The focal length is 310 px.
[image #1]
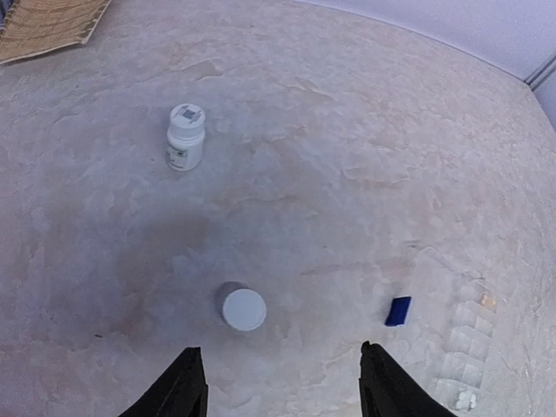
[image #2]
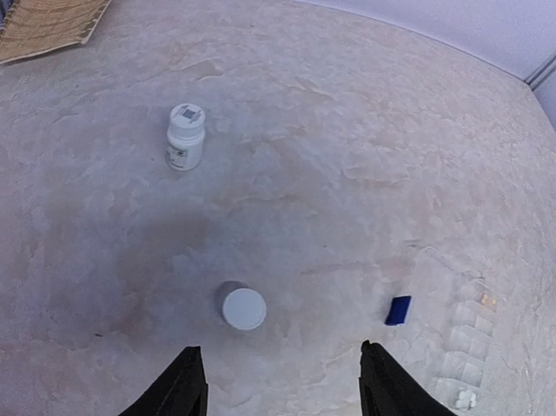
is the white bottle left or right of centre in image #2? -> left
